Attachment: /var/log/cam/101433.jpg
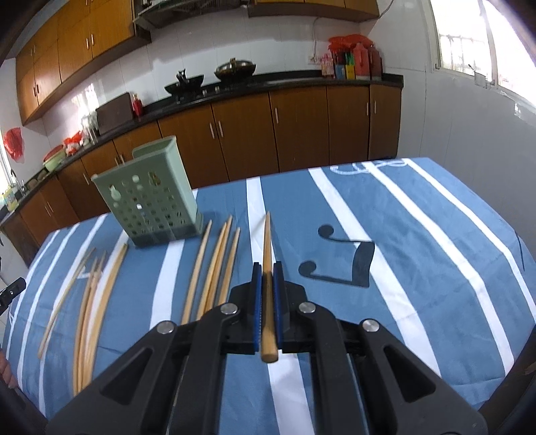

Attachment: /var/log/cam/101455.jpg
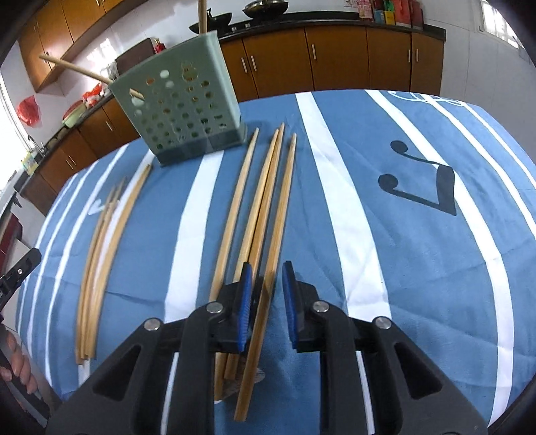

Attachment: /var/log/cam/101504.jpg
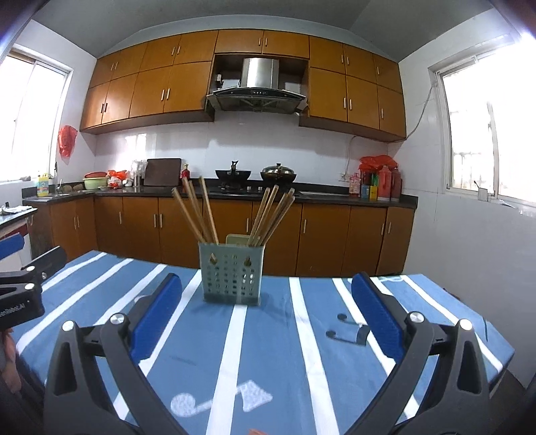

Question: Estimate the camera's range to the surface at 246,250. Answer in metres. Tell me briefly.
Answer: 0.389 m or so.

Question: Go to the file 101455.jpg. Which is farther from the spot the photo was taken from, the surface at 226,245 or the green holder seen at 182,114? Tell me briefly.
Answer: The green holder seen at 182,114 is more distant.

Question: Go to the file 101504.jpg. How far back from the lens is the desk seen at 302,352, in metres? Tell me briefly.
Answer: I'd say 0.287 m.

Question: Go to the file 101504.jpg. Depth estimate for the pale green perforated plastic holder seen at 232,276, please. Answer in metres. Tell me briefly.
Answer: 0.403 m from the camera.

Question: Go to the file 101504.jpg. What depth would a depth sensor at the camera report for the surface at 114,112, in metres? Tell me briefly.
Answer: 1.435 m, roughly.

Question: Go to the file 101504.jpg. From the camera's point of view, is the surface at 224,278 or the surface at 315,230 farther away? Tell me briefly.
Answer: The surface at 315,230, by depth.

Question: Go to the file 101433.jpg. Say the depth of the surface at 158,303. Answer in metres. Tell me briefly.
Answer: It's about 0.210 m away.

